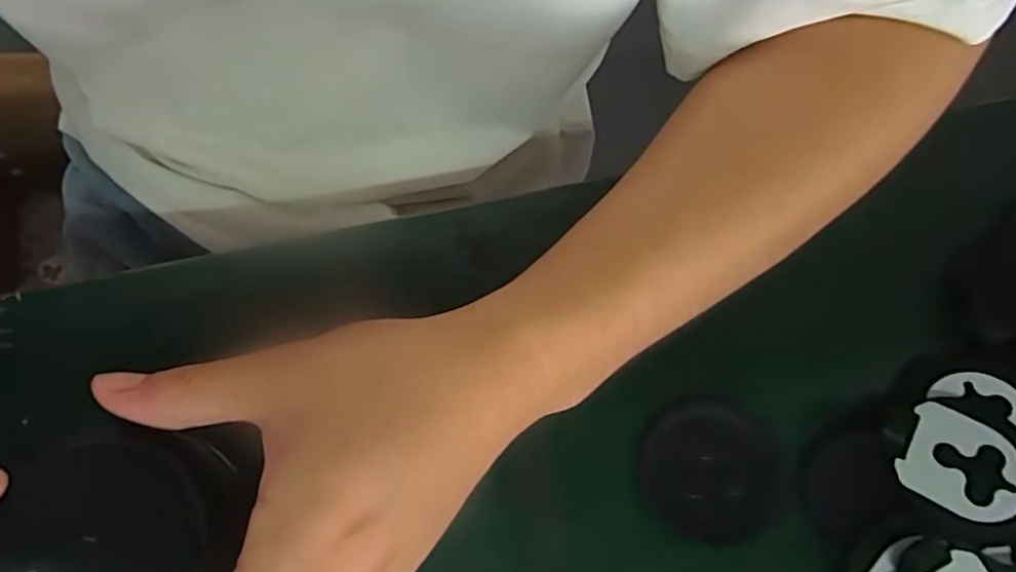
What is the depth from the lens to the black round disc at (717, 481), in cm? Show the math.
Edge pixels: (633, 471), (781, 471)
Real span across the line of sight ≈ 6.3 cm
Span in pixels = 781 - 633 = 148 px
Focal length ≈ 600 px
Depth = focal length * real span / span in pixels = 600 * 6.3 / 148 = 25.5 cm
